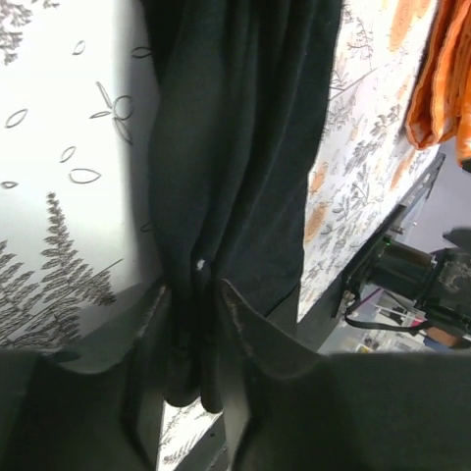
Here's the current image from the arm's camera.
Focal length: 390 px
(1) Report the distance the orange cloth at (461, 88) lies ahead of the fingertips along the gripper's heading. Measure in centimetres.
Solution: 23 cm more.
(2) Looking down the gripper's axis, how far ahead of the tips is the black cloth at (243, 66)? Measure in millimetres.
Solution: Still 31 mm.
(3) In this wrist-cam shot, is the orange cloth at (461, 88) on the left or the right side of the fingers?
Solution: Right.
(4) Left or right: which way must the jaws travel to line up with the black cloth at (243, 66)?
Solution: Right, judging by the image.
